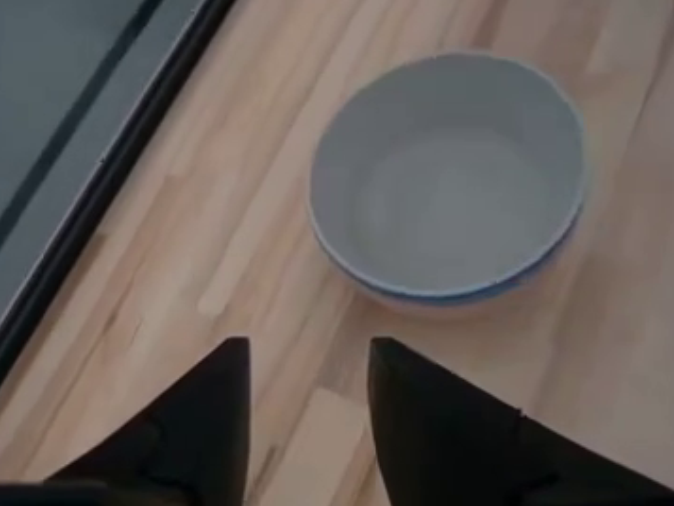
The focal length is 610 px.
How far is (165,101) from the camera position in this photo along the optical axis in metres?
0.60

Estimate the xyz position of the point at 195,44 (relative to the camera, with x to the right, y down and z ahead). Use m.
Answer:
(-0.148, -0.218, 0.627)

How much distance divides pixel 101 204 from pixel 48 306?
108 mm

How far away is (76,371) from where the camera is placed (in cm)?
46.1

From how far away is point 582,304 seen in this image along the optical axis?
0.43 meters

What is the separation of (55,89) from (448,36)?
63.42 inches

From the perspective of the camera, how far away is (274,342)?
18.18 inches

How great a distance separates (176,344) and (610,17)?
0.45m

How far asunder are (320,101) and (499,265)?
0.746 feet

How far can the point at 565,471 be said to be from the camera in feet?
0.21

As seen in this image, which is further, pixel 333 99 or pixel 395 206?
pixel 333 99

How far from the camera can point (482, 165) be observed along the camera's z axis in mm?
456

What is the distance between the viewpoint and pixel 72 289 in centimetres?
50.3

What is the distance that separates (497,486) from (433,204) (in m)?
0.41

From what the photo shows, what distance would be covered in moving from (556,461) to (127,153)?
568mm

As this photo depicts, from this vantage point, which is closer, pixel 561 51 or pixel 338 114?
pixel 338 114

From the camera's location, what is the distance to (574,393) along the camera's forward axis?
408mm

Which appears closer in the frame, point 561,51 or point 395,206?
point 395,206

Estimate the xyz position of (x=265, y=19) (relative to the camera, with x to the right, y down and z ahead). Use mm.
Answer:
(-73, -233, 610)

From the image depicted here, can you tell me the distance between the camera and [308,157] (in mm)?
529

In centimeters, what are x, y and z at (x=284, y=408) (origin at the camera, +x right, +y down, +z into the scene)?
(-3.8, 11.0, 43.0)
